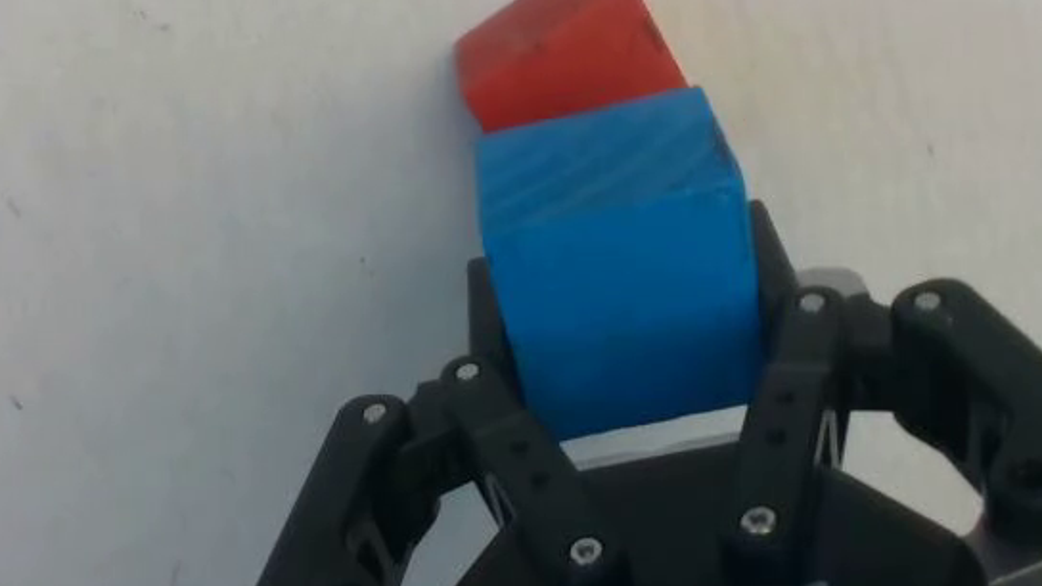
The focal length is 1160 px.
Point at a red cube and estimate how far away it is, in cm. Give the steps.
Location: (564, 48)
Edges: (454, 70), (651, 20)
Size in the image = sqrt((651 - 454)**2 + (70 - 20)**2) = 203 px
Physical size ~ 5.4 cm
Distance from the camera = focal length * physical size / size in the image = 1160 * 5.4 / 203 = 30.9 cm
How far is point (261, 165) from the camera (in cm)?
34.7
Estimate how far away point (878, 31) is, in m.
0.34
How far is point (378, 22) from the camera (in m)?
0.33
